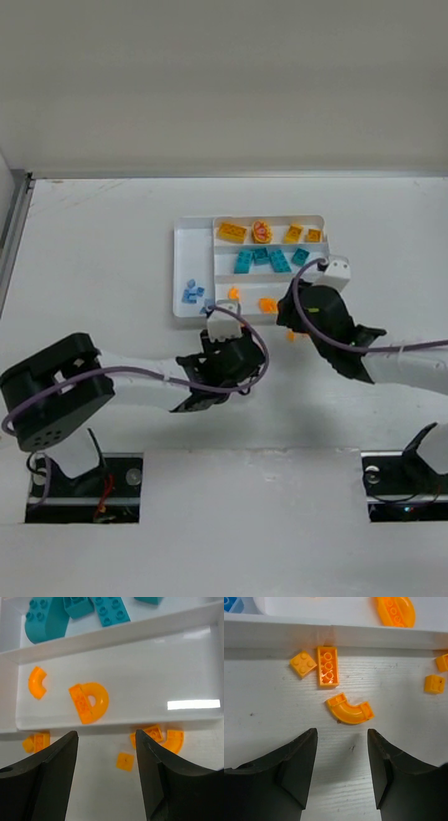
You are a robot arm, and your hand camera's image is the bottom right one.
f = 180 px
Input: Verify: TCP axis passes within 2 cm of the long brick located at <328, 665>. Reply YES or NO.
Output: NO
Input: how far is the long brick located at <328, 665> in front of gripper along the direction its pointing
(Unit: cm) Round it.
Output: 4
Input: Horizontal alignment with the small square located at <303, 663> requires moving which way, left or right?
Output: left
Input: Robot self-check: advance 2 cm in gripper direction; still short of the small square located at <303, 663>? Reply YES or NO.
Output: YES
